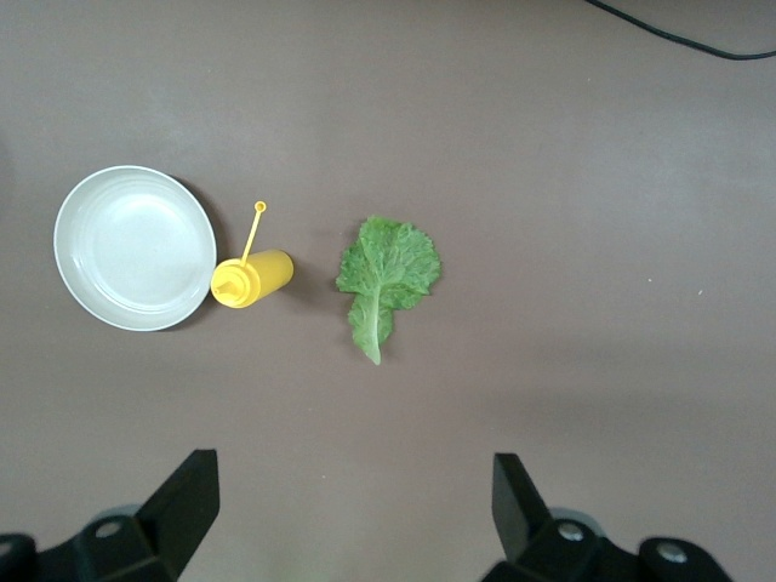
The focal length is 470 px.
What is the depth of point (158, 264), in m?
0.582
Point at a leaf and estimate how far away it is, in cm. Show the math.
Position in the image: (392, 267)
Opposite edges: (349, 323), (416, 230)
Size in pixels = √((416 − 349)² + (323 − 230)²) = 115 px
Physical size ≈ 14.0 cm
Depth = focal length × physical size ÷ size in pixels = 470 × 14.0 ÷ 115 = 57.2 cm
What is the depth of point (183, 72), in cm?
54.9
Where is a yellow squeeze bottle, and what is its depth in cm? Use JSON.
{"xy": [246, 279], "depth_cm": 43.5}
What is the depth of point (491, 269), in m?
0.579
